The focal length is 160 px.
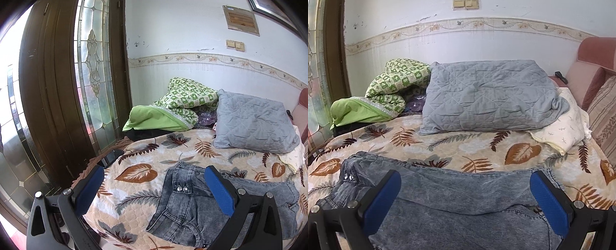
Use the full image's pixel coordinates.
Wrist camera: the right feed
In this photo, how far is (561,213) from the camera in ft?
0.199

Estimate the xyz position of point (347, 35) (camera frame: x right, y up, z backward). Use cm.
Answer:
(-100.7, 78.9, -91.5)

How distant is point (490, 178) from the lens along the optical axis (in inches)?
16.00

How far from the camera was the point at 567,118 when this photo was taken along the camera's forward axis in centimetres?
52.6

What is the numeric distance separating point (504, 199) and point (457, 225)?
0.369 feet

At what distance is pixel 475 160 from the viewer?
49.9 cm

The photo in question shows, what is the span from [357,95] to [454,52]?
0.965m

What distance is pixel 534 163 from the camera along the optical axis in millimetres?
452

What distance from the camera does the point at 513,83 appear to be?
64.4 centimetres

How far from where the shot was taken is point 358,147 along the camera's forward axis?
0.564 m

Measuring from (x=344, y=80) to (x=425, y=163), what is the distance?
1136 mm

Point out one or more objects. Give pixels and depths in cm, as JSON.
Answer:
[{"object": "cream pillow", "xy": [565, 129], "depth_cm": 50.1}, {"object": "grey pillow", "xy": [491, 96], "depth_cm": 63.0}, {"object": "leaf-print quilt", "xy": [481, 149], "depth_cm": 55.4}]

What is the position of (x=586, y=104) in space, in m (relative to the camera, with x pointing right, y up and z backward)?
(0.699, 0.117, -0.661)

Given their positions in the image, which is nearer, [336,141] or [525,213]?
[525,213]

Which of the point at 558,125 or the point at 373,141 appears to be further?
the point at 373,141

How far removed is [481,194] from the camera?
1.110 ft

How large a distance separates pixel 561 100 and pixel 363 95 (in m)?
1.458
